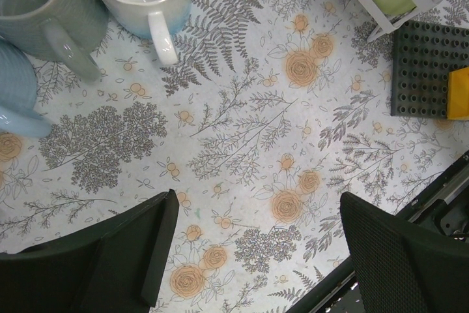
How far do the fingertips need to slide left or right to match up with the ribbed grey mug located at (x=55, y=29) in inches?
left 6.5 inches
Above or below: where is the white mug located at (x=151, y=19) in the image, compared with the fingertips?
above
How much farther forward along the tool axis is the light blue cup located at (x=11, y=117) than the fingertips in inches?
3.5 inches
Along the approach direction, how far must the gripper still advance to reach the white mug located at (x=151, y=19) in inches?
6.4 inches
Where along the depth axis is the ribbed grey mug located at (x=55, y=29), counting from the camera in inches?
8.8 inches
